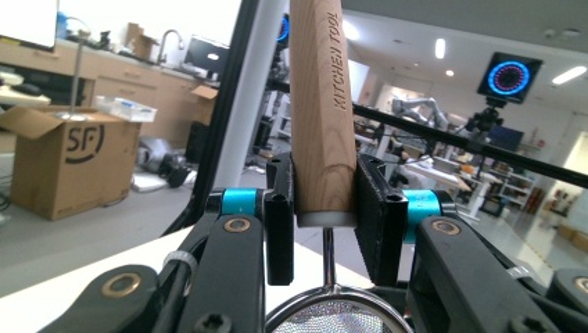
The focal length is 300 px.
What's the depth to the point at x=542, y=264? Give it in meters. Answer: 3.765 meters
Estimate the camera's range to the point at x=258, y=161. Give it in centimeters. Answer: 376.2 centimeters
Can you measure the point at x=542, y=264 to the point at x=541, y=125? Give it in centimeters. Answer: 268.5 centimeters
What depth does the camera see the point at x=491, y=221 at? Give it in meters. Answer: 5.041 meters
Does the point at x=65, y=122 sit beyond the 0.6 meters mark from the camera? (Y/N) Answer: Y
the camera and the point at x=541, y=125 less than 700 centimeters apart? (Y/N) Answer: Y
